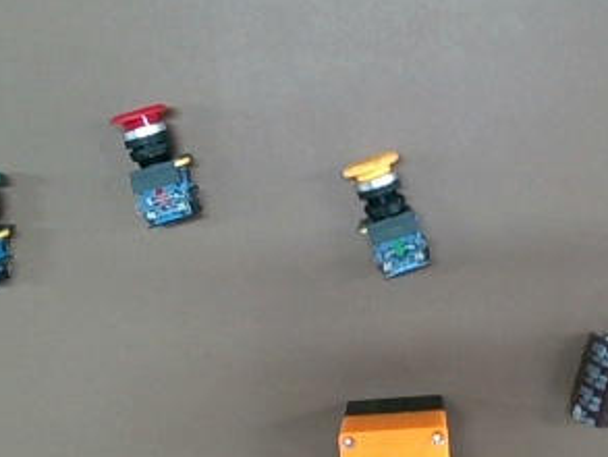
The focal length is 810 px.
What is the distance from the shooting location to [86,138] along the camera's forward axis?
0.581 metres

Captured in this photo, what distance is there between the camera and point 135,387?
1.983ft

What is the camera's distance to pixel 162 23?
22.09 inches

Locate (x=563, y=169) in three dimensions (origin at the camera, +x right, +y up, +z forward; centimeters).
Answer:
(17.9, 4.1, 54.0)

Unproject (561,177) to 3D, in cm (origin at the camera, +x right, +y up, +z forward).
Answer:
(17.8, 3.5, 54.1)

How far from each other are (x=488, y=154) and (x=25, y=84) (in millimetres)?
322

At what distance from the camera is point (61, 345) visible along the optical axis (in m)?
0.607

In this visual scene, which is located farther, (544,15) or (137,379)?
(137,379)

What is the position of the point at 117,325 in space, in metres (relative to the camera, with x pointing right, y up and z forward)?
(-0.133, -0.070, 0.599)

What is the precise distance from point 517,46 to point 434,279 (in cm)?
17.0

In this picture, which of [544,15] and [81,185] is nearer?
[544,15]

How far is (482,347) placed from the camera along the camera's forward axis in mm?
566

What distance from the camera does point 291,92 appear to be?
557 millimetres

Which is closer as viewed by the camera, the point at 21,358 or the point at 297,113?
the point at 297,113

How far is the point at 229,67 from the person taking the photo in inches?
22.03

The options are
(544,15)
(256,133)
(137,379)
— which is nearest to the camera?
(544,15)

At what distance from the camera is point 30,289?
60.3 cm

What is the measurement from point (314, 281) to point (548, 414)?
0.197 metres

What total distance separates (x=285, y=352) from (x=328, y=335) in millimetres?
34

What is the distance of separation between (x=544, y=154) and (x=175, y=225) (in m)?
0.263

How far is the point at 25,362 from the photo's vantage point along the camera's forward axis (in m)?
0.612

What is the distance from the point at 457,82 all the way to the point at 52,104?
0.279 metres

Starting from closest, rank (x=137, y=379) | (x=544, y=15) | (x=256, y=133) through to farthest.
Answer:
1. (x=544, y=15)
2. (x=256, y=133)
3. (x=137, y=379)
